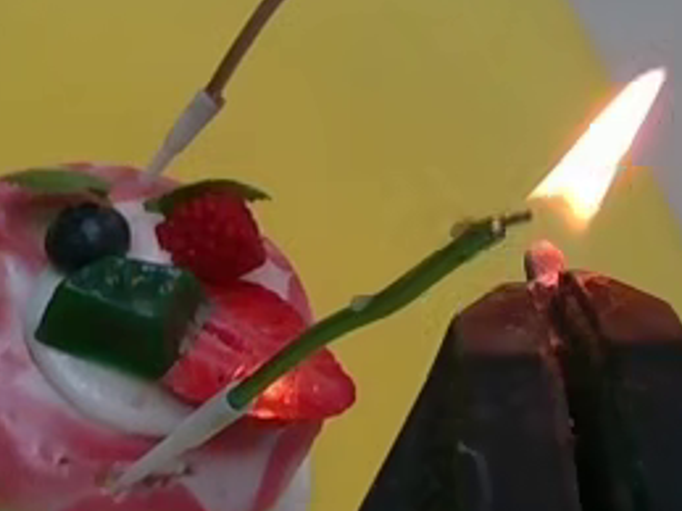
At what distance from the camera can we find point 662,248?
1.359 ft

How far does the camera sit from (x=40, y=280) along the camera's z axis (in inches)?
7.40

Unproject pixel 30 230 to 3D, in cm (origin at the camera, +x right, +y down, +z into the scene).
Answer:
(-5.6, -0.5, 19.6)

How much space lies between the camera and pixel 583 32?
0.482 meters

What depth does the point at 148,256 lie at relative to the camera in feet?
0.622

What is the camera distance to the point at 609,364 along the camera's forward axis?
0.075 metres

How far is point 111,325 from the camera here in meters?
0.178

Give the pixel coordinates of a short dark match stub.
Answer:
(543, 267)

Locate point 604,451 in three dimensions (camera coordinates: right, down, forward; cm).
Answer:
(1.8, 1.4, 7.0)

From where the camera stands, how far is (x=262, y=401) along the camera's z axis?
0.587 ft

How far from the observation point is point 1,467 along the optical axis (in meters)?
0.178
